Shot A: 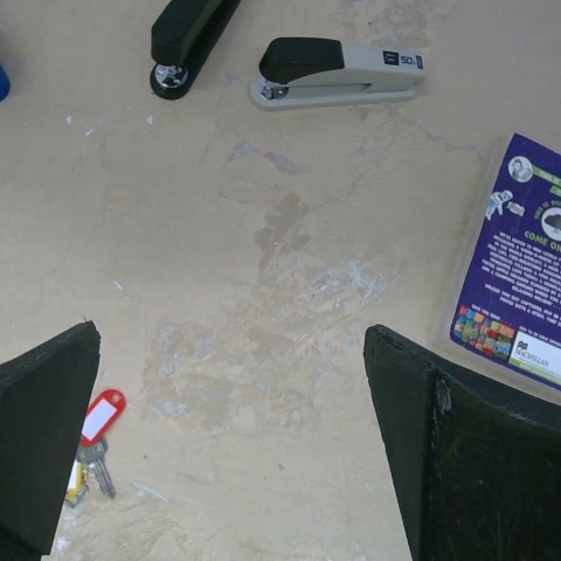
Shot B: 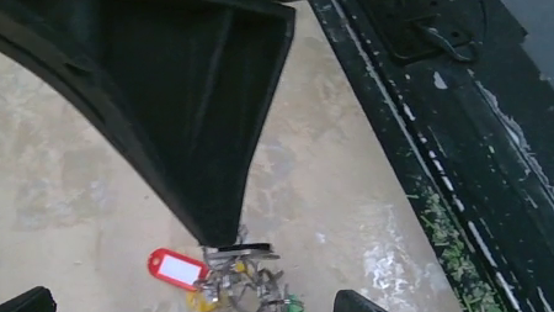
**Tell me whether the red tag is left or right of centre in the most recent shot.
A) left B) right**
A

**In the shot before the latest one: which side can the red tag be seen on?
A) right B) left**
B

